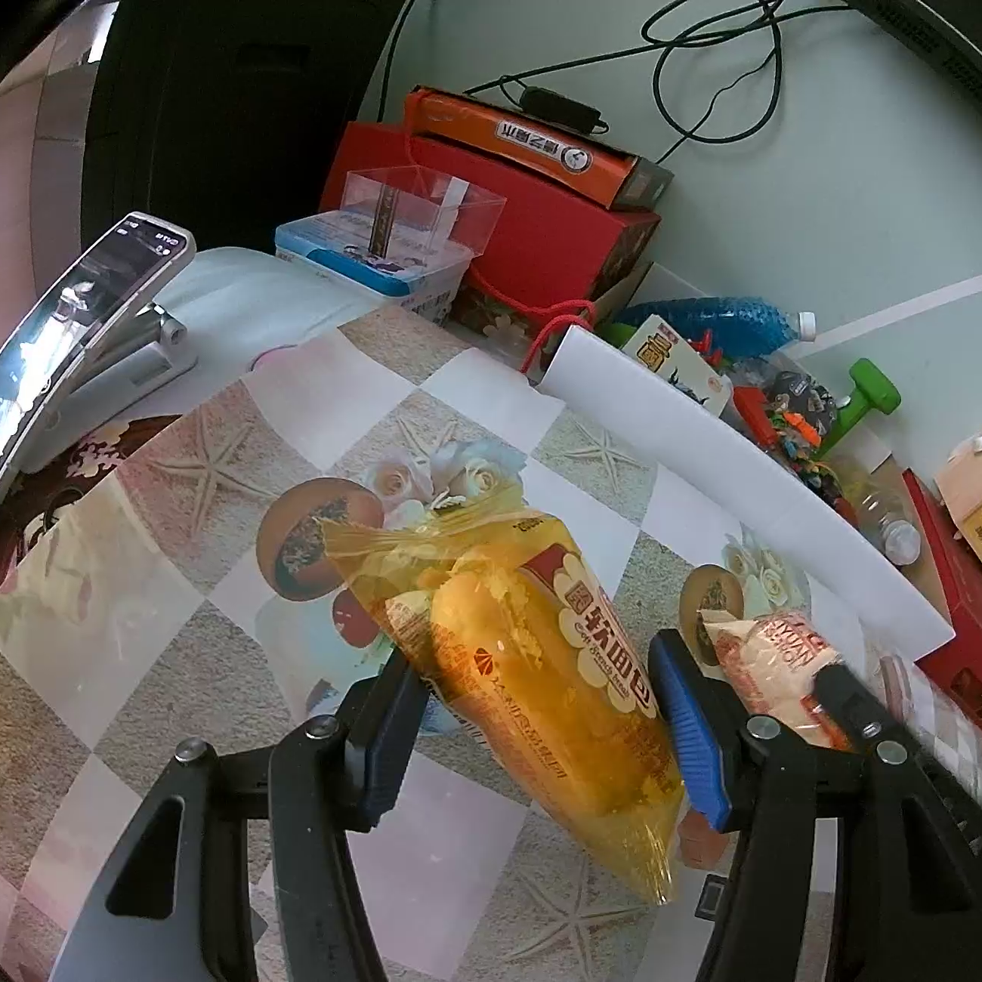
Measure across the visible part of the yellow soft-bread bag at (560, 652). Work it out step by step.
Physical size ~ 3.9 cm
Endpoints: (476, 725), (612, 609)
Size in the image = sqrt((612 - 476)**2 + (725 - 609)**2) = 179 px
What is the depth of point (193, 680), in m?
0.107
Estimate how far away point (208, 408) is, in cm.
14.0
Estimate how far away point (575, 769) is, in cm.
8.7
